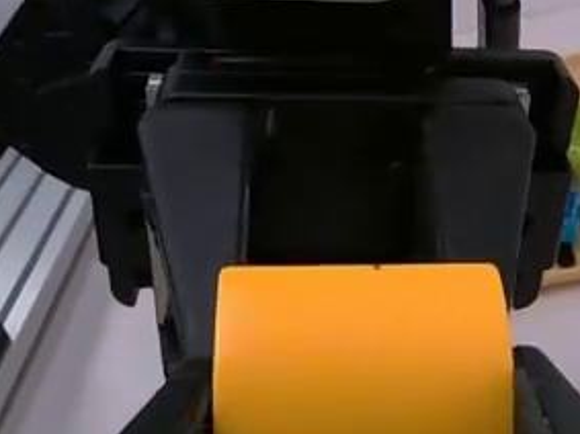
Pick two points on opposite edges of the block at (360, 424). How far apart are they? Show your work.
Real size ≈ 3.1 cm
Edge pixels: (214, 424), (515, 424)
Size in the image = 515 - 214 = 301 px
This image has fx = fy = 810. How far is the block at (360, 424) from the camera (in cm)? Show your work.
Depth = focal length · real size / size in the image = 810 · 3.1 / 301 = 8.3 cm
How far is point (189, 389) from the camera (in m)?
0.08
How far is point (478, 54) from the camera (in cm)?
17.0
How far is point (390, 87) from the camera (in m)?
0.15
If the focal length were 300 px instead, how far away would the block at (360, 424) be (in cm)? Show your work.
Depth = focal length · real size / size in the image = 300 · 3.1 / 301 = 3.1 cm
